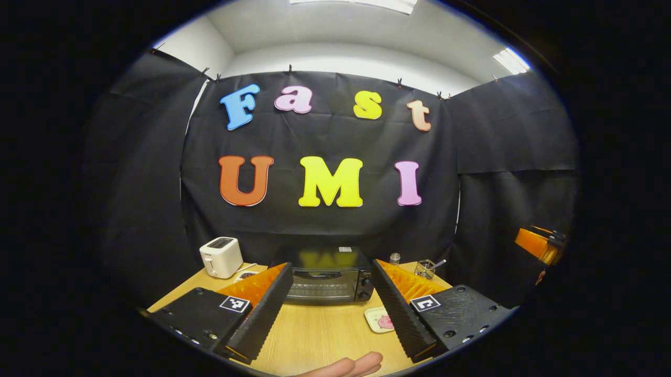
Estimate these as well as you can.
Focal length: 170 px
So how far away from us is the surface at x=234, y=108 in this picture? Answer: approximately 75.0 cm
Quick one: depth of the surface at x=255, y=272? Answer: approximately 62.1 cm
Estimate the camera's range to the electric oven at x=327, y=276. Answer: approximately 40.4 cm
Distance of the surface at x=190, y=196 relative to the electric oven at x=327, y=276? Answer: approximately 83.3 cm
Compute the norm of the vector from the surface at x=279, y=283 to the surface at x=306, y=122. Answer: approximately 88.9 cm
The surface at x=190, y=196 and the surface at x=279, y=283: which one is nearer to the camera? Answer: the surface at x=279, y=283
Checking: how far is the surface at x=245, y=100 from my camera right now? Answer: approximately 76.4 cm
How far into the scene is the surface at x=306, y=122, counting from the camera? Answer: approximately 82.7 cm
